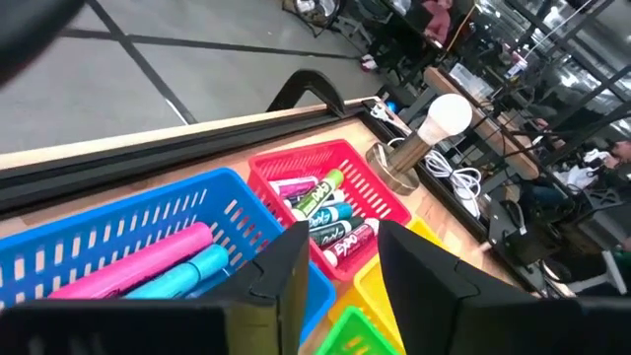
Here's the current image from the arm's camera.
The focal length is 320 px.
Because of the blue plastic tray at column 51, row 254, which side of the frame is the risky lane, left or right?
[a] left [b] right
[a] left
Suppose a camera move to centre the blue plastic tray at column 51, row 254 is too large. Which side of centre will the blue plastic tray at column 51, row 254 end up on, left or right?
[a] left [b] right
[b] right
